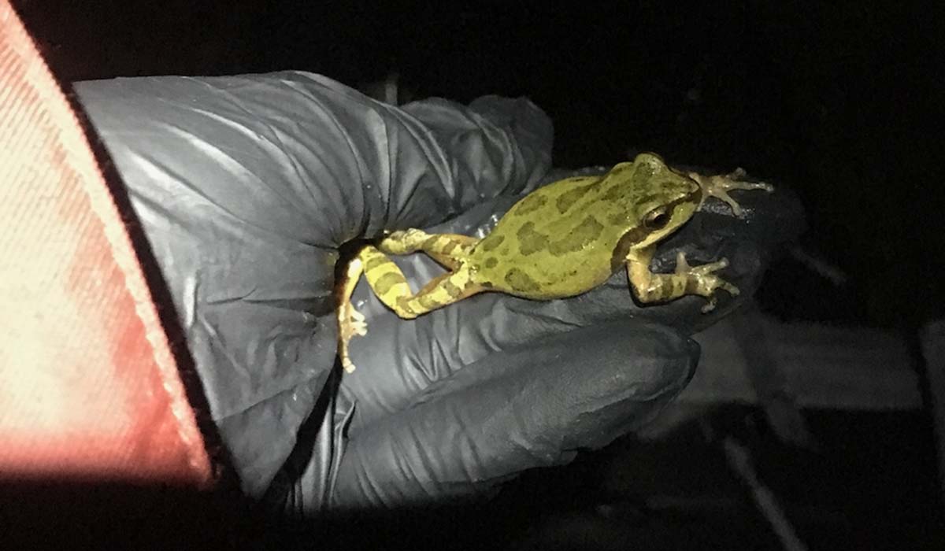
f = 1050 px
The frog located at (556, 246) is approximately 0.023 metres in width.
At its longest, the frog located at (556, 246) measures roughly 0.092 metres.
